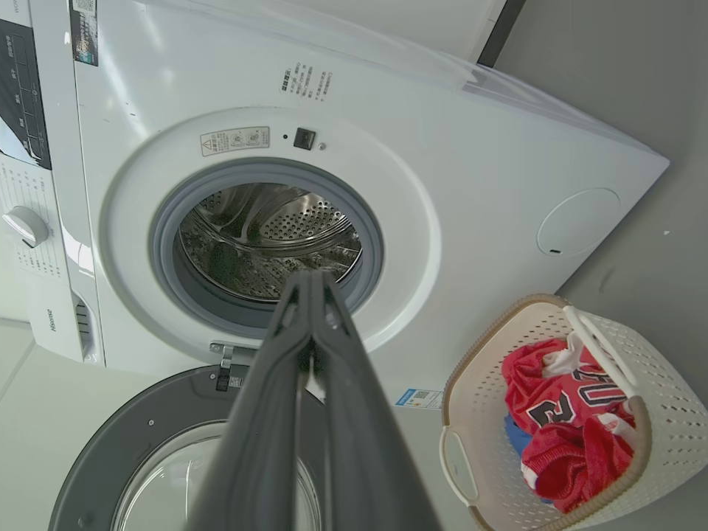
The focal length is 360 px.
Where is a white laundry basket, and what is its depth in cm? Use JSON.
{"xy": [674, 450], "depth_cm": 32.3}
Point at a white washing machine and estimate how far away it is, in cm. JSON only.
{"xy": [235, 142], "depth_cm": 41.9}
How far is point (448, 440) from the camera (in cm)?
57.0
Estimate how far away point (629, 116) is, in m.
0.526
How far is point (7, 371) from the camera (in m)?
1.238
